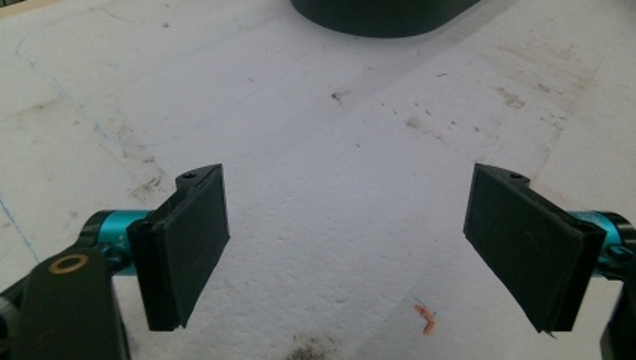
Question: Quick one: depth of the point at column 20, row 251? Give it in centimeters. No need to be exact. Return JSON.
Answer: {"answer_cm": 14}

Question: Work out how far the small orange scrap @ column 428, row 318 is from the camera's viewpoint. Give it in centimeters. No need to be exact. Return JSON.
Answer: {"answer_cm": 13}

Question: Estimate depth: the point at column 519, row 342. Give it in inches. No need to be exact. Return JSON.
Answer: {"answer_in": 5}

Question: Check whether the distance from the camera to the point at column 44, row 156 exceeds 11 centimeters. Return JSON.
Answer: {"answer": true}

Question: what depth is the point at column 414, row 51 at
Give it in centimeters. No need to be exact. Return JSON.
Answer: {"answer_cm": 25}

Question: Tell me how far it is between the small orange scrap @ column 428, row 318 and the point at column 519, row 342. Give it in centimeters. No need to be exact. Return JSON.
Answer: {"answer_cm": 4}

